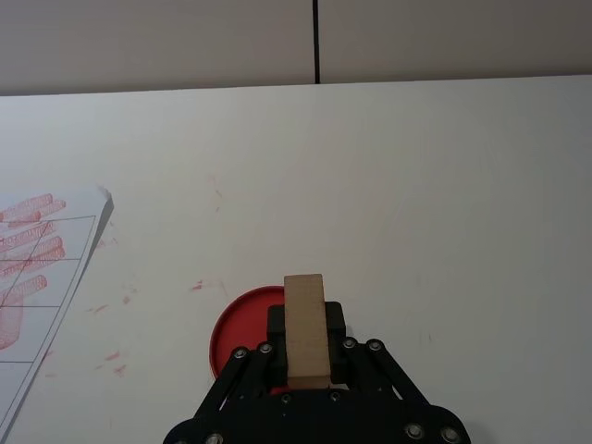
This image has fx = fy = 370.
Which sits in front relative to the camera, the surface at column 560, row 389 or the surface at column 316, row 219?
the surface at column 560, row 389
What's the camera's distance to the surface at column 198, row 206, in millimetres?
257 mm
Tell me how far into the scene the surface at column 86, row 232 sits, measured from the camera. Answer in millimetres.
250 mm
